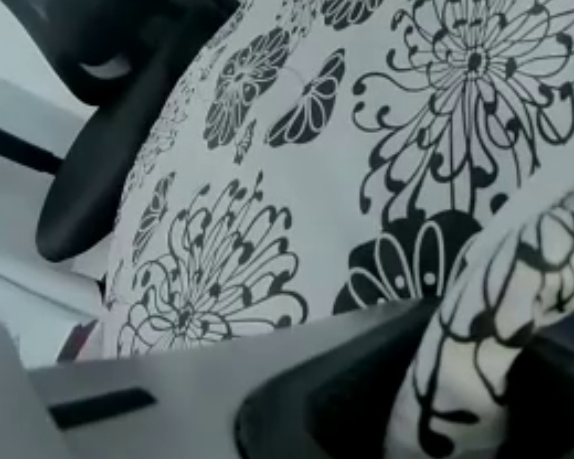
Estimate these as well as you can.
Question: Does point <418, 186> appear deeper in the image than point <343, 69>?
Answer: No.

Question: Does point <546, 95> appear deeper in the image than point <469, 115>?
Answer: No.

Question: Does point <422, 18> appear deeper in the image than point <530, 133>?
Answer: Yes.

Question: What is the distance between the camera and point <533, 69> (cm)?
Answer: Roughly 8.2 cm.

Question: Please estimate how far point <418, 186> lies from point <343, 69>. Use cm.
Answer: Roughly 8.5 cm.

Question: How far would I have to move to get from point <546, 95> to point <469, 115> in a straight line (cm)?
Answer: Roughly 3.0 cm.

